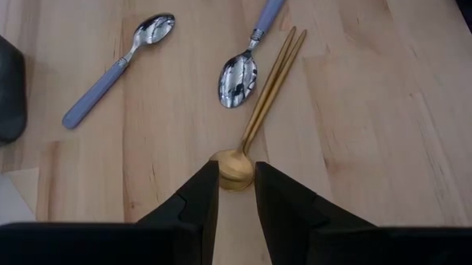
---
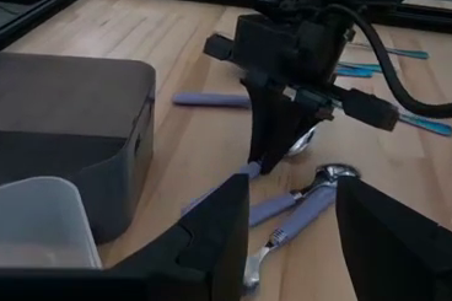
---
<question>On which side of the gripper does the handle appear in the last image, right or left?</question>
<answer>right</answer>
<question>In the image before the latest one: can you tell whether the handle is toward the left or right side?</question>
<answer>left</answer>
